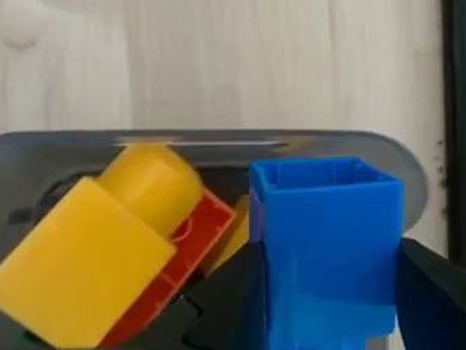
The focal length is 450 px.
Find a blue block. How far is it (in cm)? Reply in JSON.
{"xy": [327, 241], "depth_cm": 9.5}
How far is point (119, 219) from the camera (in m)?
0.116
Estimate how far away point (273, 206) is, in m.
0.092
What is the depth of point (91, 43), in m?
0.184
